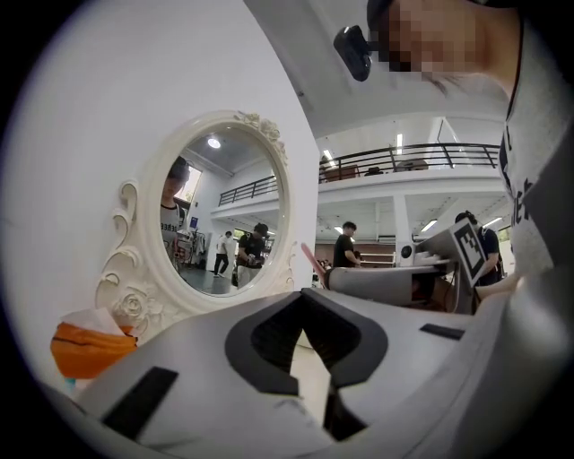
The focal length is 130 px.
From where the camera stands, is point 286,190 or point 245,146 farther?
point 286,190

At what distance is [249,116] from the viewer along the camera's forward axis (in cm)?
39.4

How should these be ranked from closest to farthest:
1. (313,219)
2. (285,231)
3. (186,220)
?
(186,220) < (285,231) < (313,219)

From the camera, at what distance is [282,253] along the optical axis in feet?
1.768

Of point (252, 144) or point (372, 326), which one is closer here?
point (372, 326)

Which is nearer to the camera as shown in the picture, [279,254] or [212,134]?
[212,134]

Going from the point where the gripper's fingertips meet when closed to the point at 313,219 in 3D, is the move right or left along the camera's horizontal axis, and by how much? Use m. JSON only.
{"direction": "right", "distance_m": 0.133}

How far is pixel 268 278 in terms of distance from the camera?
47.4 cm

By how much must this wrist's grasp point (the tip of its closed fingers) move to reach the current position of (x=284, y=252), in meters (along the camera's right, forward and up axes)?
(-0.040, 0.441, -0.048)

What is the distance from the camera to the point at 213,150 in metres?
0.344

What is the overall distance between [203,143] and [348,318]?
1.539 ft

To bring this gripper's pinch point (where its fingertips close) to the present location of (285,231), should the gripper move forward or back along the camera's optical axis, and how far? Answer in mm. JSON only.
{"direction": "forward", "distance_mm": 471}

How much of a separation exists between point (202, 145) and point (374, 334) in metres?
0.479

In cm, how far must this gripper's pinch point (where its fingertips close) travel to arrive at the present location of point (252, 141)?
54.9

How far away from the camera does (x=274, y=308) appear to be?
0.252 ft

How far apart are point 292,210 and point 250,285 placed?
0.378m

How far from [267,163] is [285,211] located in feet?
0.761

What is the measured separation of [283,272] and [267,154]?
1.663 ft

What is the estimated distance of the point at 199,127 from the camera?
0.860 feet

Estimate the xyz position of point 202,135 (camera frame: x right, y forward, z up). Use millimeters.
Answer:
(-246, 287, 252)

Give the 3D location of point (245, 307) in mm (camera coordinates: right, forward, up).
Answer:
(-30, 75, -51)

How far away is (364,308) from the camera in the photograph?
68mm

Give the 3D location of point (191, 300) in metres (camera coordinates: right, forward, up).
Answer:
(-0.226, 0.240, -0.164)

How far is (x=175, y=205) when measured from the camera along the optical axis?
0.875 feet

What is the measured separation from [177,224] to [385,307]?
1.295ft

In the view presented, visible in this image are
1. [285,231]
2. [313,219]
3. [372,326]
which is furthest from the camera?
[313,219]

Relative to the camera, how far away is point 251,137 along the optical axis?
0.445 m
